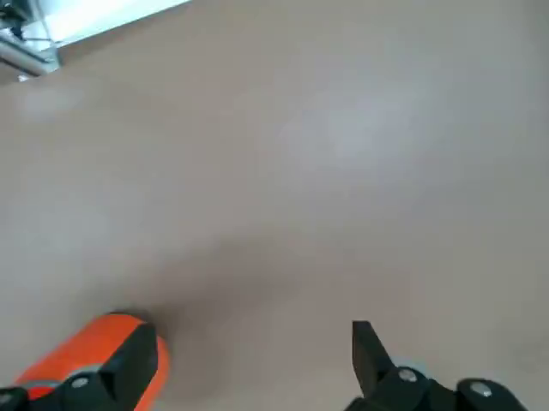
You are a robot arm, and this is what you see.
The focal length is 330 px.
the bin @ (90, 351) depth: 0.487 m
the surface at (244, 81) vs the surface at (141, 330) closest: the surface at (141, 330)
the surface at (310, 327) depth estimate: 0.619 m
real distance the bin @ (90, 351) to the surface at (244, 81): 0.497 m
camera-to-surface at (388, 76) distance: 0.582 m
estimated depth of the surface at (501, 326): 0.615 m
